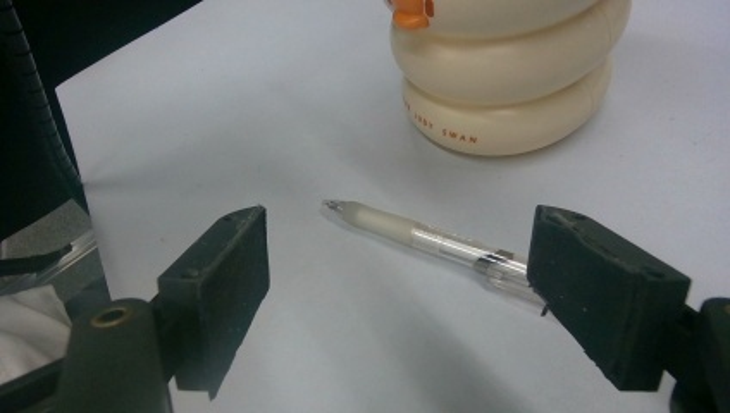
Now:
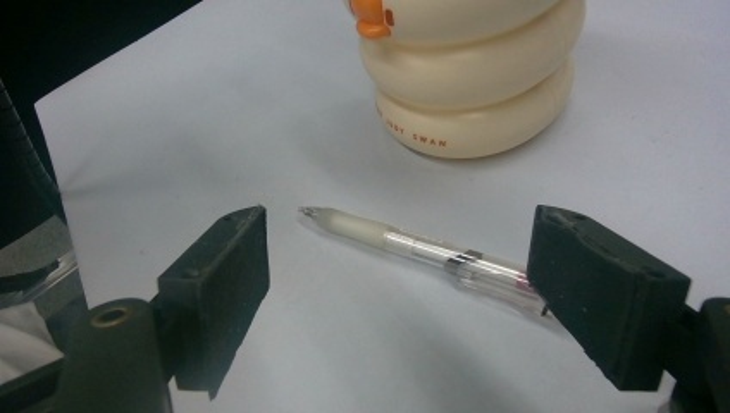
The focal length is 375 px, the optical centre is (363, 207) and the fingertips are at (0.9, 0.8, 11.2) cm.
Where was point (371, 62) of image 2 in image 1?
[402, 55]
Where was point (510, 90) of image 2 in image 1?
[547, 87]
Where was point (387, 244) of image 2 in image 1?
[414, 241]
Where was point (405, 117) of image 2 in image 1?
[435, 112]
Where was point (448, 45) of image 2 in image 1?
[486, 38]
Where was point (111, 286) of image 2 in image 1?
[131, 272]
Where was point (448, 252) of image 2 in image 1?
[477, 251]
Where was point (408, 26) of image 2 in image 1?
[448, 18]
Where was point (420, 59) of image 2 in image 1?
[455, 52]
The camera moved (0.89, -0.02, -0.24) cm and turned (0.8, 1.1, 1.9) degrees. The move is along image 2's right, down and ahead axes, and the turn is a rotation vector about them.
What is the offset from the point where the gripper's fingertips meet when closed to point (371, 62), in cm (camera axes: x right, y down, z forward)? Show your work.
In image 1: (402, 55)
Lens distortion: small
Corrected for the turn = (402, 55) rotated by (-0.8, -1.1, -1.9) degrees = (390, 60)
Disparity in x = 390 - 371 = 19 px
Pixels from centre = 390 - 363 = 27 px
Depth = (focal length * move right - pixels from centre * move ahead) / disparity = (375 * 0.89 - 27 * (-0.24)) / 19 = (333.75 - (-6.48)) / 19 = 340.23 / 19 = 17.9 cm
Right of the camera = (x - centre x) * depth / focal length = (371 - 363) * 17.9 / 375 = 0.4 cm
Down from the camera = (y - centre y) * depth / focal length = (62 - 207) * 17.9 / 375 = -6.9 cm
Offset = (right, down, depth) - fingertips = (0.4, -6.9, 17.9) - (0.9, 0.8, 11.2) = (-0.5, -7.7, 6.7) cm
Would the fingertips close on that exact spot? no
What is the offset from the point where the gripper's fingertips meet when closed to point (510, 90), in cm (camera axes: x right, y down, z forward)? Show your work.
In image 1: (547, 87)
Lens distortion: small
Corrected for the turn = (547, 87) rotated by (-0.8, -1.1, -1.9) degrees = (533, 88)
Disparity in x = 533 - 510 = 23 px
Pixels from centre = 533 - 363 = 170 px
Depth = (focal length * move right - pixels from centre * move ahead) / disparity = (375 * 0.89 - 170 * (-0.24)) / 23 = (333.75 - (-40.8)) / 23 = 374.55 / 23 = 16.3 cm
Right of the camera = (x - centre x) * depth / focal length = (510 - 363) * 16.3 / 375 = 6.4 cm
Down from the camera = (y - centre y) * depth / focal length = (90 - 207) * 16.3 / 375 = -5.1 cm
Offset = (right, down, depth) - fingertips = (6.4, -5.1, 16.3) - (0.9, 0.8, 11.2) = (5.5, -5.9, 5.1) cm
Would the fingertips close on that exact spot? no
